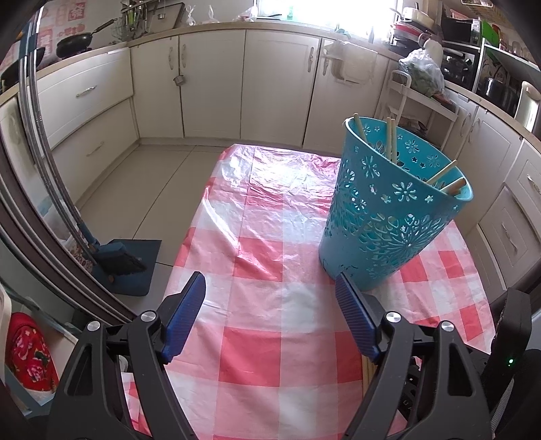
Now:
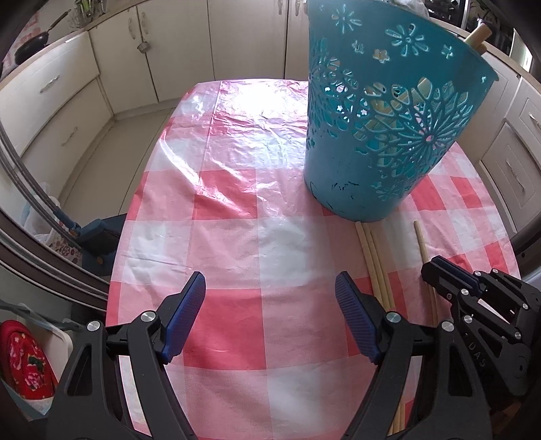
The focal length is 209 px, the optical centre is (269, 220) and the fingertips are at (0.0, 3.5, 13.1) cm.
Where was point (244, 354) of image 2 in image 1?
[265, 375]
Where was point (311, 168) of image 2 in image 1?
[325, 249]
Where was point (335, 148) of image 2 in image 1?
[345, 243]
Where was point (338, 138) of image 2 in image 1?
[349, 238]
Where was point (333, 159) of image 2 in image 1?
[343, 249]
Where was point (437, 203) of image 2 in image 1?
[421, 276]
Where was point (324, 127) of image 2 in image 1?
[340, 229]
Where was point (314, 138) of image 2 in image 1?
[332, 232]
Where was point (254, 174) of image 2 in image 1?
[282, 246]
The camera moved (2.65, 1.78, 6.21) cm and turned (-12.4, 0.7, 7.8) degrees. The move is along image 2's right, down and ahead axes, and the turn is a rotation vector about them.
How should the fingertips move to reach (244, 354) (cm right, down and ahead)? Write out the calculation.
Same point in image 1: (265, 375)
Lens distortion: too large to triangulate
Depth ≈ 11.1 cm
Right of the camera ≈ -1.5 cm
Down from the camera ≈ 8.5 cm
From the fingertips = (right, down, depth) − fingertips = (-1.5, 8.5, 11.1) − (0.0, 3.5, 13.1) = (-1.5, 5.0, -2.0) cm
Is that point where the fingertips would close? no
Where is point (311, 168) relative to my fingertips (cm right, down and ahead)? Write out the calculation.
Same point in image 1: (325, 249)
Lens distortion: too large to triangulate
Depth ≈ 16.3 cm
Right of the camera ≈ 3.4 cm
Down from the camera ≈ -4.2 cm
From the fingertips = (right, down, depth) − fingertips = (3.4, -4.2, 16.3) − (0.0, 3.5, 13.1) = (3.4, -7.7, 3.2) cm
Is that point where the fingertips would close? no
